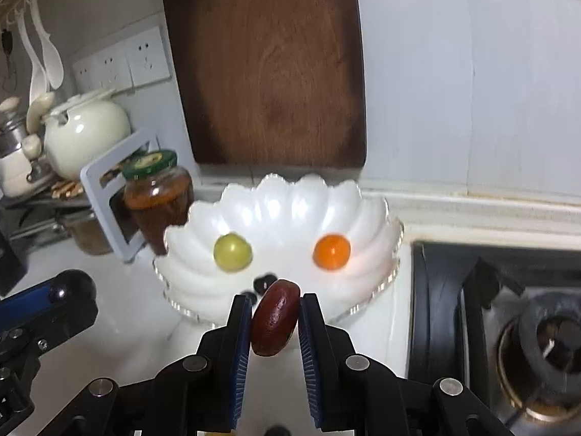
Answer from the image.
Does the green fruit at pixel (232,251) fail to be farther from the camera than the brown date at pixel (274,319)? No.
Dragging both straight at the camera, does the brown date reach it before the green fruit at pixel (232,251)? Yes.
